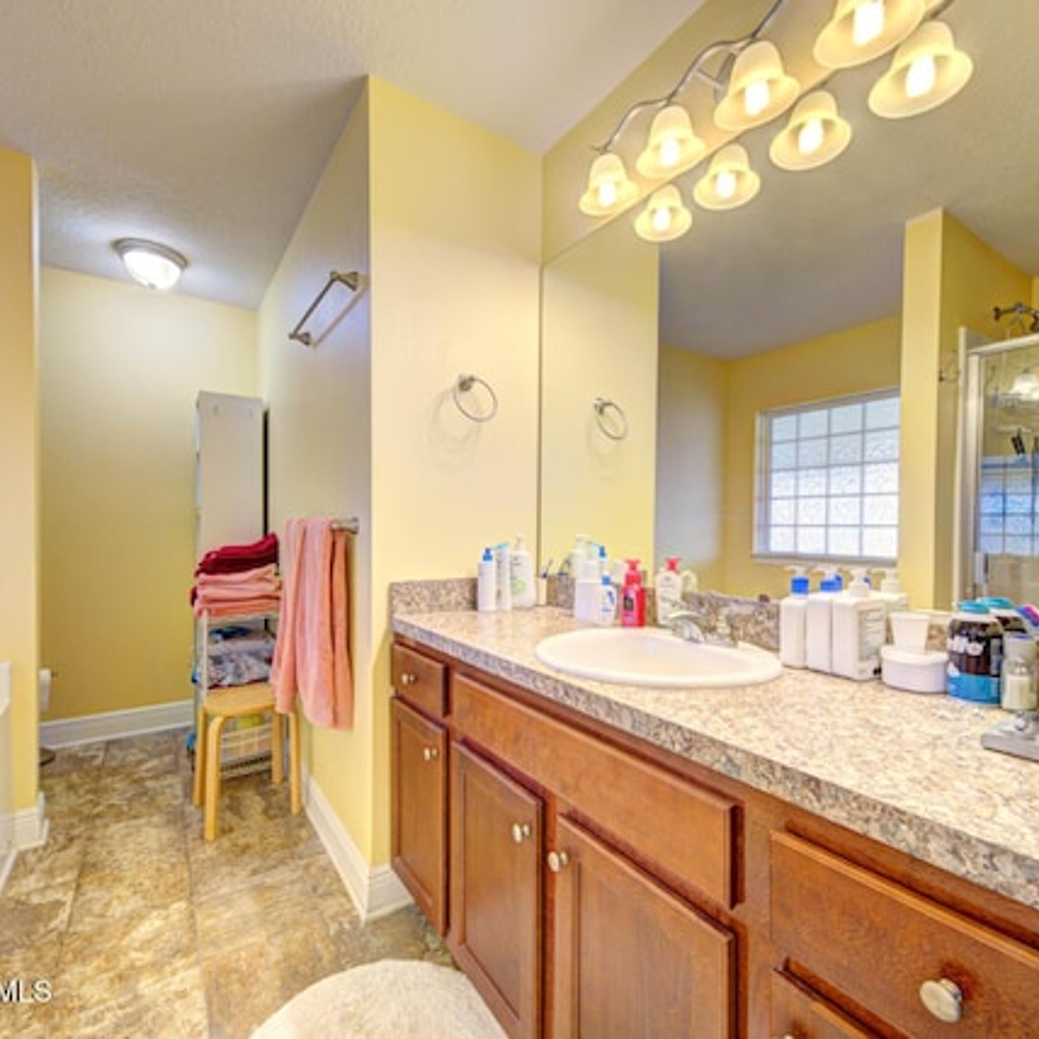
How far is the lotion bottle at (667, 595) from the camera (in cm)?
143.8
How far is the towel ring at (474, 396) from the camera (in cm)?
179.2
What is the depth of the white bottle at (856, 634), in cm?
100.4
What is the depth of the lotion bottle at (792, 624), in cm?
109.0
